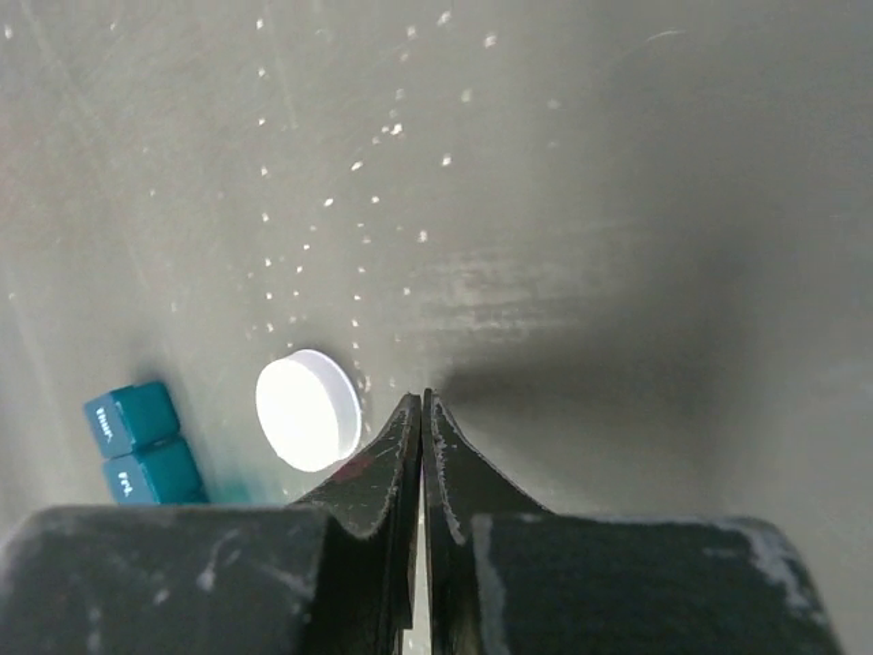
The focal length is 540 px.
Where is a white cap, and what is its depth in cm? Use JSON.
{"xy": [307, 403], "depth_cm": 17.2}
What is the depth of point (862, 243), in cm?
9.2
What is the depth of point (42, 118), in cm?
25.9
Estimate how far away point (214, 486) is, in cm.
24.2
